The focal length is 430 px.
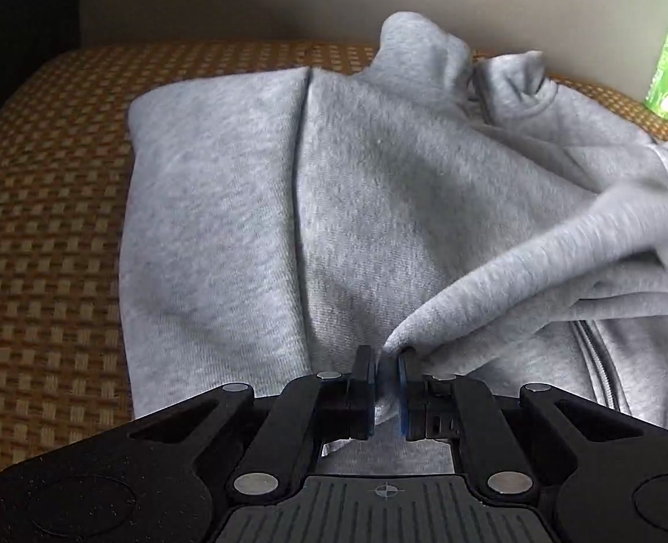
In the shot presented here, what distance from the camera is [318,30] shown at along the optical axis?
1.531ft

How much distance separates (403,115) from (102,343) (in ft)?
0.74

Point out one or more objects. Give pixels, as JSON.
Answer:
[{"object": "grey sweatshirt", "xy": [365, 208]}, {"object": "brown woven seat cushion", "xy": [19, 267]}]

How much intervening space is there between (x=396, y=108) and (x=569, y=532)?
0.761 feet

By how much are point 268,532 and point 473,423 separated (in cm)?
4.5

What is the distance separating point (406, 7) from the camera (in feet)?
1.47

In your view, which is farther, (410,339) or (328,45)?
(328,45)

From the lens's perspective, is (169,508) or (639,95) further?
(639,95)

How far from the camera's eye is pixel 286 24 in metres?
0.46

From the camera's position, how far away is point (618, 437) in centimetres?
7.0

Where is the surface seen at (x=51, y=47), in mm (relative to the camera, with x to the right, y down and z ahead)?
(-332, -247, 364)

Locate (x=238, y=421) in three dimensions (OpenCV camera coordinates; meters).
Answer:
(-0.021, 0.031, 0.086)

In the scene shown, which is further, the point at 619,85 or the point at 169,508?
the point at 619,85

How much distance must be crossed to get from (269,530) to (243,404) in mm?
39

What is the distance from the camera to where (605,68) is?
0.51 meters

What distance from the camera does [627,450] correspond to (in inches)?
2.33

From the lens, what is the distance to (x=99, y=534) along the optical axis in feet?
0.15

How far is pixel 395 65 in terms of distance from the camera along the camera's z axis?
35.6 cm
